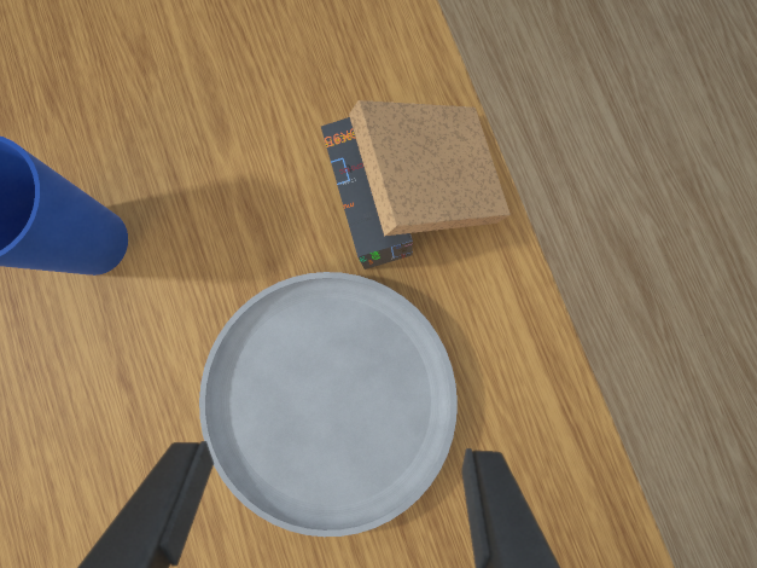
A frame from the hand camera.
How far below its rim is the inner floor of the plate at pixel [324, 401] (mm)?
11
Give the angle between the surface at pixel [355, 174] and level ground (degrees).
0
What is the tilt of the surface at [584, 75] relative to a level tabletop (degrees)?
0
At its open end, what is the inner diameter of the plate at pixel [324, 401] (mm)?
175
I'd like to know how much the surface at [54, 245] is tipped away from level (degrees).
83
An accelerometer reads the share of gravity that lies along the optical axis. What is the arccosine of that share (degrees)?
10
